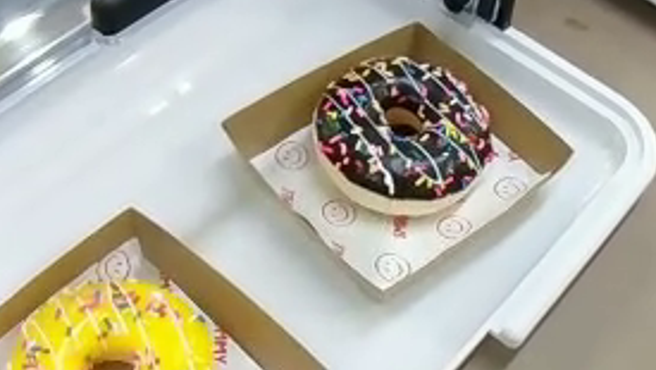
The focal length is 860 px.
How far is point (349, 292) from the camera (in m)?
0.423
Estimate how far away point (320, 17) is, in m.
0.535
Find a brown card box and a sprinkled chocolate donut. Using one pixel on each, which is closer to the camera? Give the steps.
Brown card box: at (232, 311), depth ≈ 38.6 cm
Sprinkled chocolate donut: at (401, 132), depth ≈ 44.9 cm
Comparison: 38.6 < 44.9
Answer: brown card box
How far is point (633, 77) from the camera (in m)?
0.557
